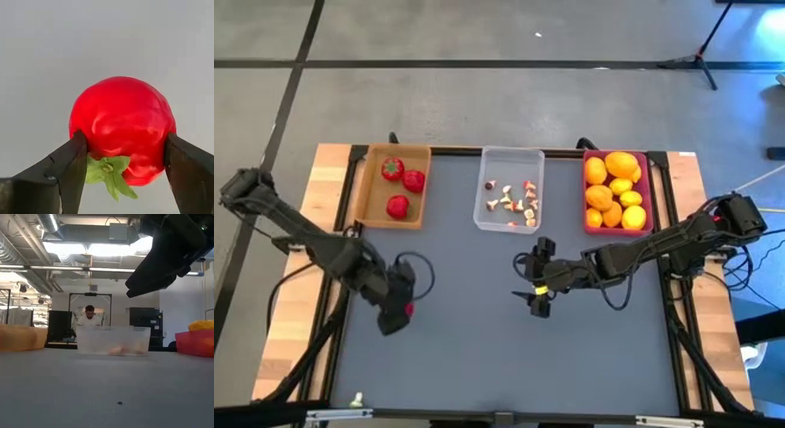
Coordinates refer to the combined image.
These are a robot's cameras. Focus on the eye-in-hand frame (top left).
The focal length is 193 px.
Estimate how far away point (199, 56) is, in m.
0.214
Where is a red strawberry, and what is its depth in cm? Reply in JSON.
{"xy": [123, 129], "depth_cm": 9.0}
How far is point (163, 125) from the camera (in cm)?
9.2
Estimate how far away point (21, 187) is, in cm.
4.5
